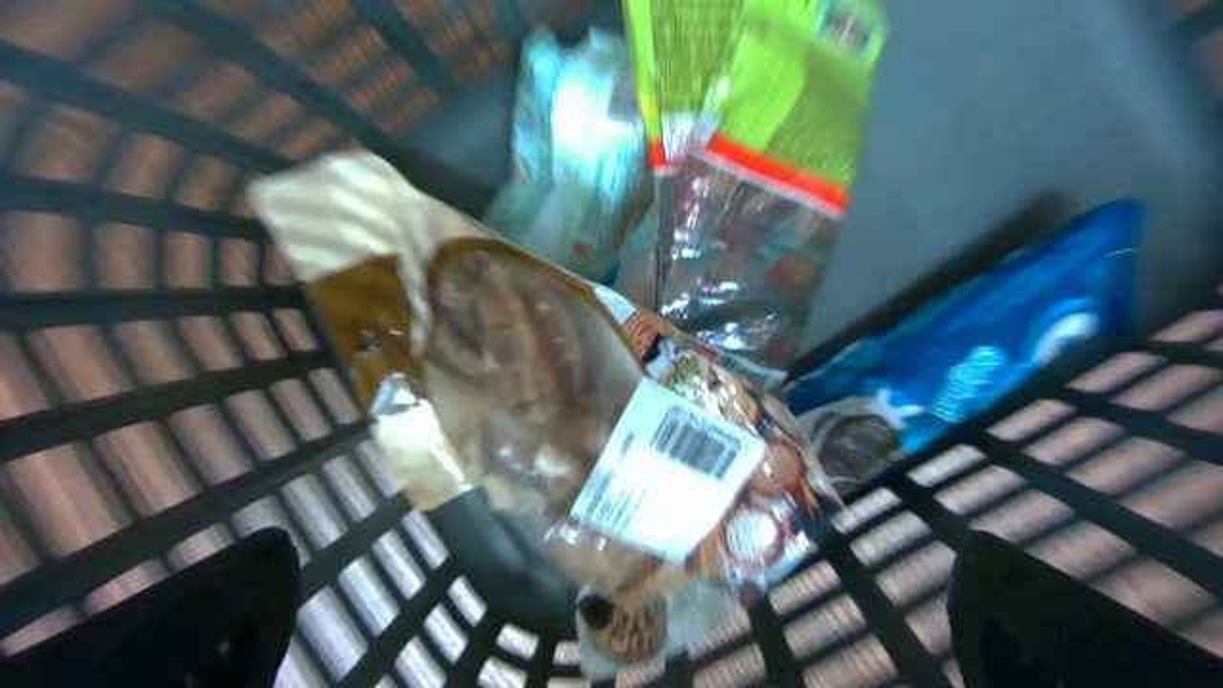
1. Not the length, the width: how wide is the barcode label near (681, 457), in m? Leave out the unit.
0.04
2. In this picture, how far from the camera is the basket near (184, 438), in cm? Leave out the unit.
19
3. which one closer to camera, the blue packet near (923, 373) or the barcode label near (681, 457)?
barcode label
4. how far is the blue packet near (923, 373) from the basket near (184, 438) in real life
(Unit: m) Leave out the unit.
0.25
